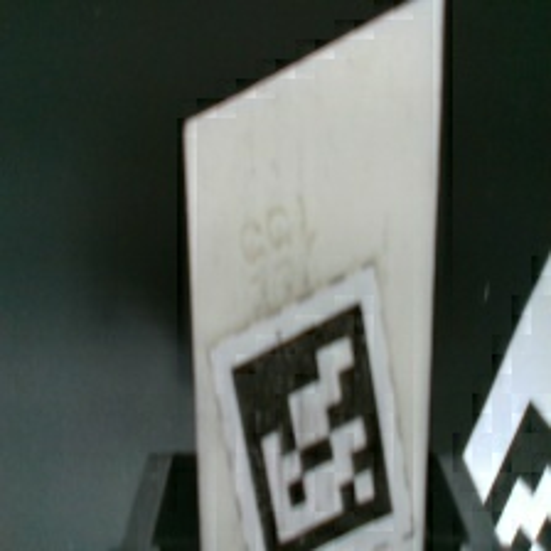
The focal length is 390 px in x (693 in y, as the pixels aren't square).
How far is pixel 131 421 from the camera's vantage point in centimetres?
10.1

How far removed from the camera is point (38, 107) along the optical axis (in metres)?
0.090

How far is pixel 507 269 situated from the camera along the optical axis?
104mm

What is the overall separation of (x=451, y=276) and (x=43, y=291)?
0.339 feet

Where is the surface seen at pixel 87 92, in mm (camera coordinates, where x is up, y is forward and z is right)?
(23, 90, -44)

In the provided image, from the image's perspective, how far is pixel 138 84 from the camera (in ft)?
0.298

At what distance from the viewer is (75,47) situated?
0.292 ft

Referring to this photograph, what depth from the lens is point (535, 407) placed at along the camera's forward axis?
11.0 centimetres

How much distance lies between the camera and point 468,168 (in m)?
0.100

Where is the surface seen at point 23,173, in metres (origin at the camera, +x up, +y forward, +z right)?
(0.013, 0.091, -0.060)

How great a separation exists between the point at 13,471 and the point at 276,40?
0.091 meters

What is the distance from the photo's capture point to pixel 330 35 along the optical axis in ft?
0.305

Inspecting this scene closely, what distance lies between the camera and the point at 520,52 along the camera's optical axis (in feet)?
0.318

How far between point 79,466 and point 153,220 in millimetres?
42

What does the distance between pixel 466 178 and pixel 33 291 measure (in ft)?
0.358

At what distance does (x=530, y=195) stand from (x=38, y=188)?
12.3cm

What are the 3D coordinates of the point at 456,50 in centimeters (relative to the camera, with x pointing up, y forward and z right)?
(3.0, 9.6, 4.3)
